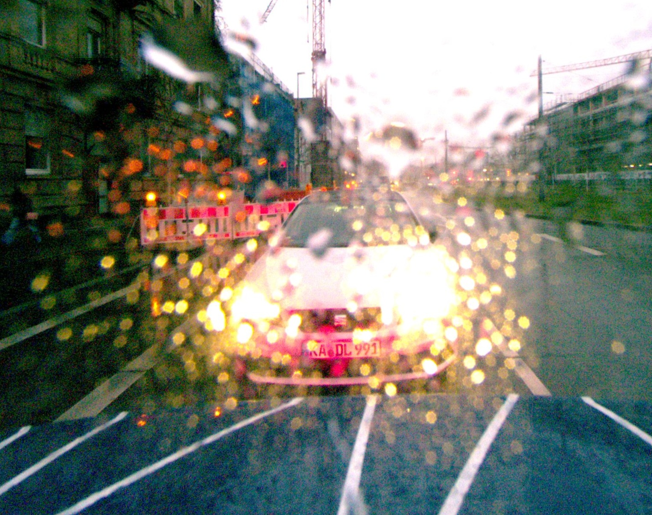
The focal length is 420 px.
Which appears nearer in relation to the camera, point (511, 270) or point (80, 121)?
point (511, 270)

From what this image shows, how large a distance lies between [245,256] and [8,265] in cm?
480

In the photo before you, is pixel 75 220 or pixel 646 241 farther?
pixel 75 220

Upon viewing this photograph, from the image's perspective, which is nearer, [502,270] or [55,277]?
[502,270]

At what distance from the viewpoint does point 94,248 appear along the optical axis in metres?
11.1

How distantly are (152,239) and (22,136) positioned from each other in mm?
4826

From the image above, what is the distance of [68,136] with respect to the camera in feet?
43.3

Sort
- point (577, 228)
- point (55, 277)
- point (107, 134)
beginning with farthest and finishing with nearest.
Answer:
point (107, 134)
point (577, 228)
point (55, 277)

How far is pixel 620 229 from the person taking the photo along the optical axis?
1049cm

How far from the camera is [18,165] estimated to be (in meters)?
11.6

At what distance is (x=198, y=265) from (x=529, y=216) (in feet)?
37.2

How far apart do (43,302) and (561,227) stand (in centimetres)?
1270

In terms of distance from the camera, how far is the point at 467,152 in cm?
4909

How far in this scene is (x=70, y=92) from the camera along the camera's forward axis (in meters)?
12.9

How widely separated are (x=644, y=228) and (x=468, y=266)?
22.9ft

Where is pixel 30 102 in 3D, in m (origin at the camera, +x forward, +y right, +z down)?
(11.73, -7.87, -4.26)

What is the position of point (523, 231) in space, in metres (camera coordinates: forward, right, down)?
(11.56, 5.80, -0.76)

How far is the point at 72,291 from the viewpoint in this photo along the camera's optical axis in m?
7.56

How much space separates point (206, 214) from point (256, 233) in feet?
4.61

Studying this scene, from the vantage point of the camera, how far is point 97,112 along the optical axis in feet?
46.7

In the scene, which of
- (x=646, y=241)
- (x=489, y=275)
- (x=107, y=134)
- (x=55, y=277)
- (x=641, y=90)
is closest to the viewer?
(x=489, y=275)

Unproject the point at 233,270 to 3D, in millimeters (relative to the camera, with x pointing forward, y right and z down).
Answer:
(11582, -2325, 239)

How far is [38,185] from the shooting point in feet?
40.7
